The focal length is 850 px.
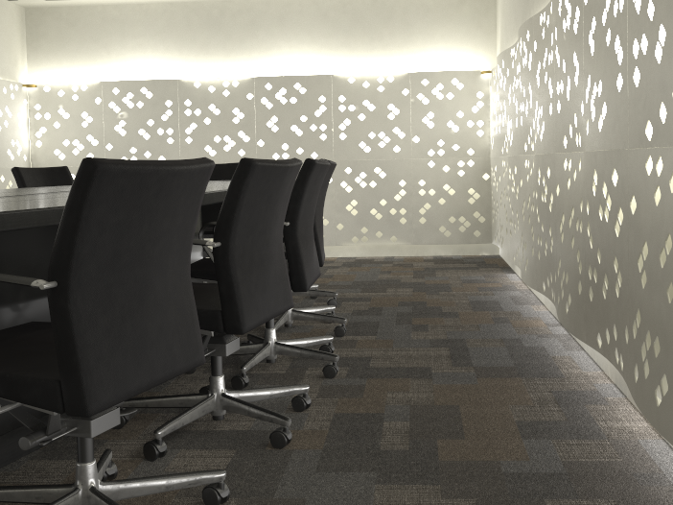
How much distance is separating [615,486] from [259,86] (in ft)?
16.5

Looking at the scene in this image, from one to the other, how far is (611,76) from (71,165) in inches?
202

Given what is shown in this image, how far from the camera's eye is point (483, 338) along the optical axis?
3530mm

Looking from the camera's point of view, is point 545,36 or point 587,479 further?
point 545,36

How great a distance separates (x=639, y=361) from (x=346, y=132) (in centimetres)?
451

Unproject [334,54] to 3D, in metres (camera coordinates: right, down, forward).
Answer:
(-0.02, -1.53, 6.52)

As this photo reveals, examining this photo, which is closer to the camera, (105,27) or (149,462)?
(149,462)

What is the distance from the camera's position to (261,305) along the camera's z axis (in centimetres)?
229

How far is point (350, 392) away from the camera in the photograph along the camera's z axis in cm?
277

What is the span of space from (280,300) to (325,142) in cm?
414

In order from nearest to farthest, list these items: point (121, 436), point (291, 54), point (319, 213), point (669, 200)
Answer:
1. point (669, 200)
2. point (121, 436)
3. point (319, 213)
4. point (291, 54)

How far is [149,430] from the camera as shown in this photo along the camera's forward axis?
2.43 metres

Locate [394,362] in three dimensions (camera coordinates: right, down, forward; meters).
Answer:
(0.21, 0.40, 3.16)

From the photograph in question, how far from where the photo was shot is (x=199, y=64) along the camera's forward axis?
663 cm

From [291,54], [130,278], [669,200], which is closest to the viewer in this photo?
[130,278]

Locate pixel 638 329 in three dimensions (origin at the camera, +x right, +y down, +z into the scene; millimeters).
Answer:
(769, 196, 2155)

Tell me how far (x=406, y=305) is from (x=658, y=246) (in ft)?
7.94

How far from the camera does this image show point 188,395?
2.43m

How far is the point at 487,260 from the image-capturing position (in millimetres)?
6226

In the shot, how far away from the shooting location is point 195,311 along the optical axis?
1850mm

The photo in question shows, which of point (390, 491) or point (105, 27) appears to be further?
point (105, 27)

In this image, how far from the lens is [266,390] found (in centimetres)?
249

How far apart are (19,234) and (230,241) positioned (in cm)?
55
